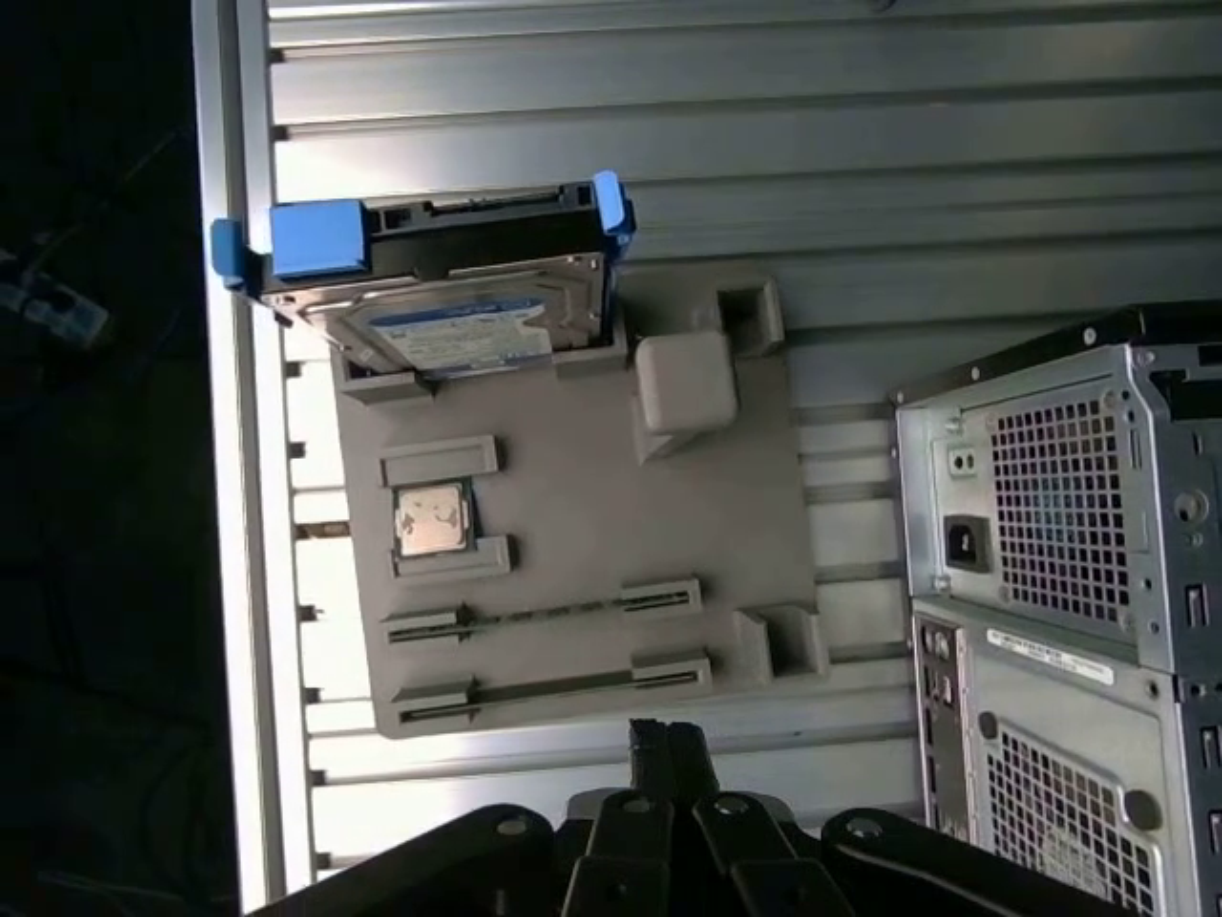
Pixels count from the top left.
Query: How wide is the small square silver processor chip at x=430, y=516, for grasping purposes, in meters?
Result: 0.033 meters
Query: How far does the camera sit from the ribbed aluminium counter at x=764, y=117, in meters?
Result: 0.381 meters
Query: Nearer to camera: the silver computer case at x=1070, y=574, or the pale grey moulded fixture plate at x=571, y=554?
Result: The silver computer case
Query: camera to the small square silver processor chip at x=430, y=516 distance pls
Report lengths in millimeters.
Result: 353 millimeters
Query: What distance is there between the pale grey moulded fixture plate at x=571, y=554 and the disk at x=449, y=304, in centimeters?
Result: 15.6 centimeters
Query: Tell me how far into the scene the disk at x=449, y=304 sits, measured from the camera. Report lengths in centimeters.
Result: 24.3 centimeters
